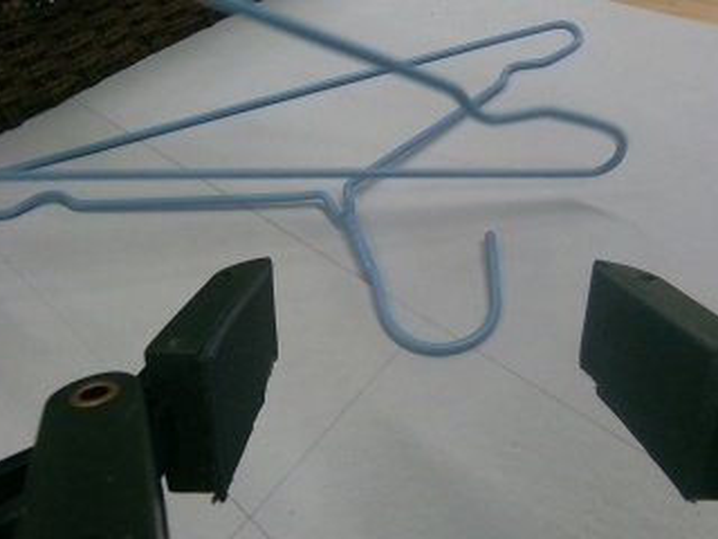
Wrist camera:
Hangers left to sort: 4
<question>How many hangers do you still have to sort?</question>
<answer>4 hangers</answer>
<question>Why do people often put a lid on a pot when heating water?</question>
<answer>A lid traps heat and steam, so the water boils sooner.</answer>
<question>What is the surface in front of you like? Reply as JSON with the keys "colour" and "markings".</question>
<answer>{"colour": "white", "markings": "thin straight lines"}</answer>
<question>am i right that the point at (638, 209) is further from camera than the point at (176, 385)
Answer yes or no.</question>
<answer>Yes</answer>
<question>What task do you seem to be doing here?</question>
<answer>I seem to be reaching with open jaws to pick up a clothes hanger.</answer>
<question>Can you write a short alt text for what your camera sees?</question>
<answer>Open dark gripper jaws face blue wire clothes hangers on a pale surface.</answer>
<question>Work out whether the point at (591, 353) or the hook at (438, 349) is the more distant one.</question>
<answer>The hook at (438, 349)</answer>
